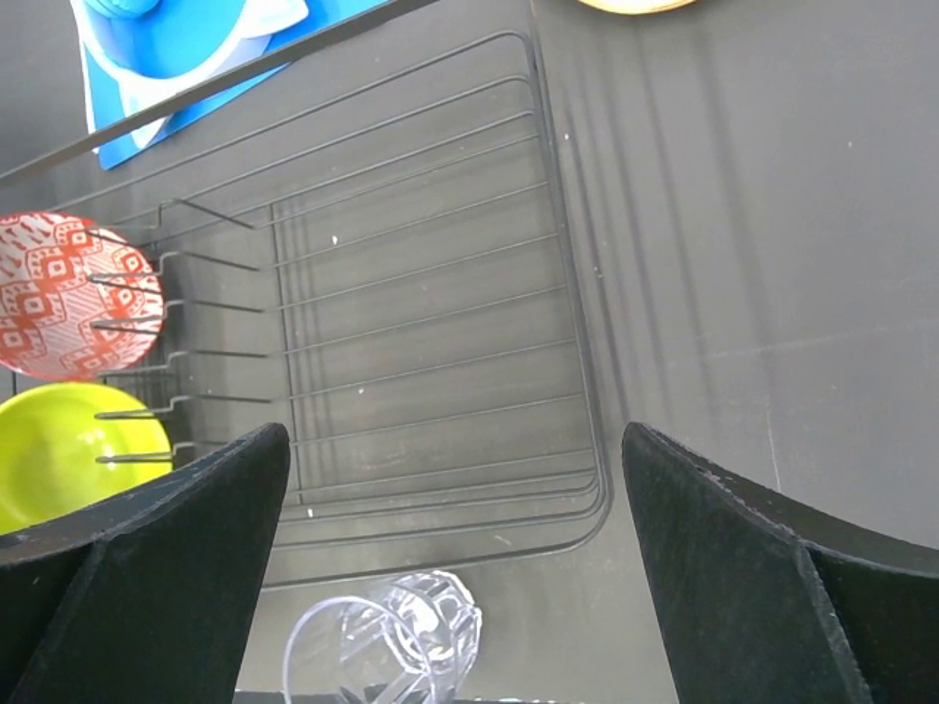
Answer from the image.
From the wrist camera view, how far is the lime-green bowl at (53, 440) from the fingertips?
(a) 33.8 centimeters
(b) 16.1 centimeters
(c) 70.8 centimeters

(a)

